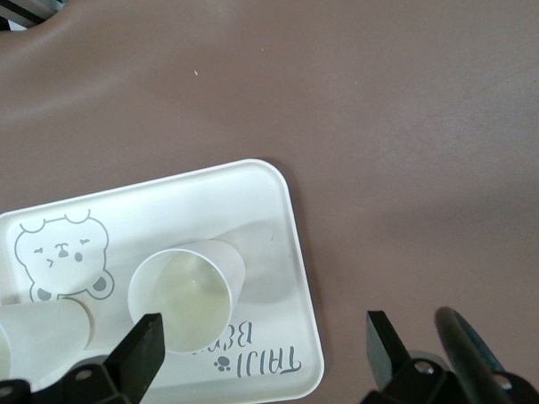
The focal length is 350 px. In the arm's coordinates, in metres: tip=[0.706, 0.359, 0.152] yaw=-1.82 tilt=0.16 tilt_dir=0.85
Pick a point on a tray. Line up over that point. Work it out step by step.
Tray: at (265, 359)
Going straight down, the gripper lands at: (297, 252)
Error right in the image ≈ -0.031 m
Error up in the image ≈ -0.104 m
Image right, in the arm's axes = (cos(yaw), sin(yaw)) = (cos(-1.82), sin(-1.82)) = (-0.247, -0.969)
Image up, in the arm's axes = (-sin(yaw), cos(yaw)) = (0.969, -0.247)
Move = error right × image right + error up × image up = -0.031 × (-0.247, -0.969) + (-0.104) × (0.969, -0.247) = (-0.093, 0.056) m
New position = tip + move = (0.706, 0.359) + (-0.093, 0.056) = (0.613, 0.415) m
Length of the move = √((-0.093)² + 0.056²) = 0.109 m
Already lined up (within 0.02 m)? 0.109 ≥ 0.02, so no
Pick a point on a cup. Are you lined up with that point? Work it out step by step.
Cup: at (42, 333)
Going straight down, the gripper lands at: (297, 252)
Error right in the image ≈ -0.211 m
Error up in the image ≈ -0.063 m
Image right, in the arm's axes = (cos(yaw), sin(yaw)) = (cos(-1.82), sin(-1.82)) = (-0.247, -0.969)
Image up, in the arm's axes = (-sin(yaw), cos(yaw)) = (0.969, -0.247)
Move = error right × image right + error up × image up = -0.211 × (-0.247, -0.969) + (-0.063) × (0.969, -0.247) = (-0.009, 0.220) m
New position = tip + move = (0.706, 0.359) + (-0.009, 0.220) = (0.697, 0.579) m
Length of the move = √((-0.009)² + 0.220²) = 0.220 m
Lined up (within 0.02 m)? 0.220 ≥ 0.02, so no
